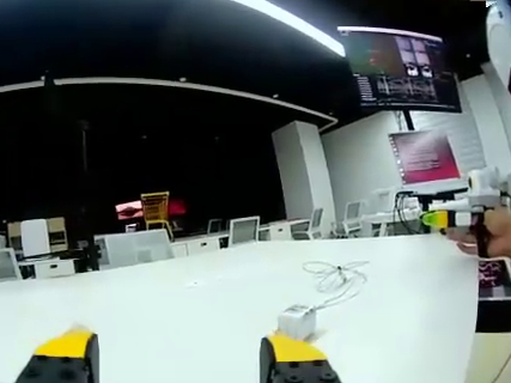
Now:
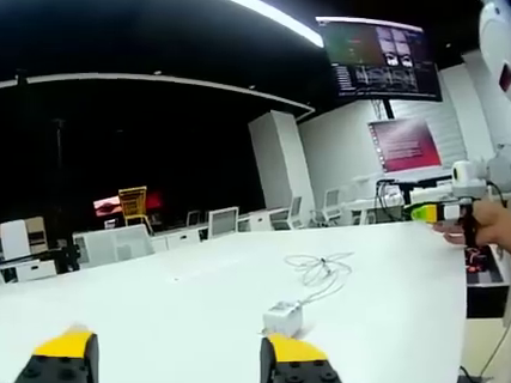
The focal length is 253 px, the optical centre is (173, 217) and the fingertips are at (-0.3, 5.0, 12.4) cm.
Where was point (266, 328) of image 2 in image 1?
[279, 329]
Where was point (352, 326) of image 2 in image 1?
[363, 331]
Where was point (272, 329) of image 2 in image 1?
[284, 331]
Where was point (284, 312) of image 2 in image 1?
[298, 314]
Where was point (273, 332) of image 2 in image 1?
[286, 332]
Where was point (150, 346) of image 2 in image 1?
[161, 343]
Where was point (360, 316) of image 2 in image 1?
[372, 322]
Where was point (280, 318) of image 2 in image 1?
[294, 320]
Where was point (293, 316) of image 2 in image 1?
[307, 319]
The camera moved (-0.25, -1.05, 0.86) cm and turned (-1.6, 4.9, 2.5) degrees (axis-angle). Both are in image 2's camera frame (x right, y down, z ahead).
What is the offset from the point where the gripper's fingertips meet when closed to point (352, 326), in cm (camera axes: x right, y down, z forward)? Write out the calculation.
In image 1: (363, 331)
Lens distortion: too large to triangulate
Depth by eye ≈ 21.5 cm
Right of the camera ≈ 20.4 cm
Down from the camera ≈ 12.5 cm
From the fingertips = (right, down, depth) - fingertips = (20.4, 12.5, 21.5) - (-0.3, 5.0, 12.4) = (20.7, 7.5, 9.1) cm
Between the fingers? no
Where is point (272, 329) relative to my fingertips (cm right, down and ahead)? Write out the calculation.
In image 1: (284, 331)
Lens distortion: noticeable, but triangulation still works here
Without the rotation = (284, 331) rotated by (1.6, -4.9, -2.5) degrees = (262, 315)
Shift in y = 315 - 329 = -14 px
Pixels from centre = 315 - 217 = 98 px
Depth = (focal length · move down - pixels from centre · move ahead) / shift = (253 · (-1.05) - 98 · 0.86) / (-14) = (-265.65 - 84.28) / (-14) = -349.93 / (-14) = 25.0 cm
Right of the camera ≈ 11.1 cm
Down from the camera ≈ 12.7 cm
From the fingertips = (right, down, depth) - fingertips = (11.1, 12.7, 25.0) - (-0.3, 5.0, 12.4) = (11.4, 7.7, 12.6) cm
Between the fingers? no
